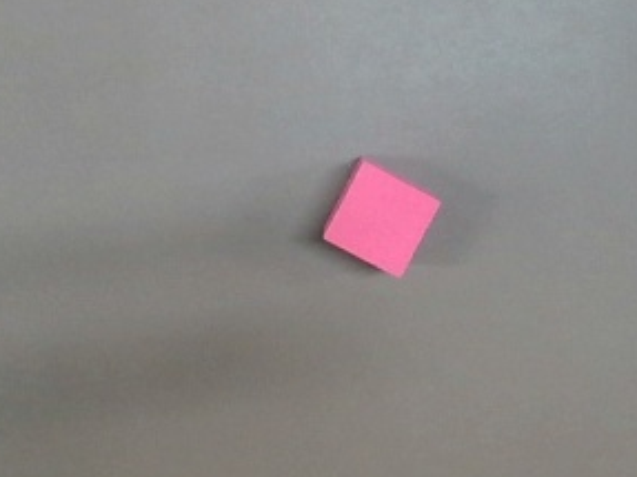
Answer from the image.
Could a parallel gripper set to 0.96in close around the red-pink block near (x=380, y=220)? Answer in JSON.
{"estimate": false}
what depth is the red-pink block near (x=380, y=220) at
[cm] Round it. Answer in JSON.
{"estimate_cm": 58}
